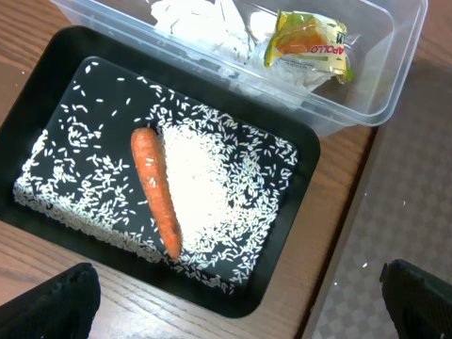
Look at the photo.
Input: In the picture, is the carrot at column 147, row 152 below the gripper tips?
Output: no
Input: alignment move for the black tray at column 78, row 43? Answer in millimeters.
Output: left 158 / up 52
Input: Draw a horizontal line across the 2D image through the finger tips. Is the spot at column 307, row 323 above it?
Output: no
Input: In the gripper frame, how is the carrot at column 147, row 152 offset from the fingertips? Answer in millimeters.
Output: left 85 / down 39 / forward 193
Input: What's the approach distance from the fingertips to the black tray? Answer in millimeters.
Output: 253
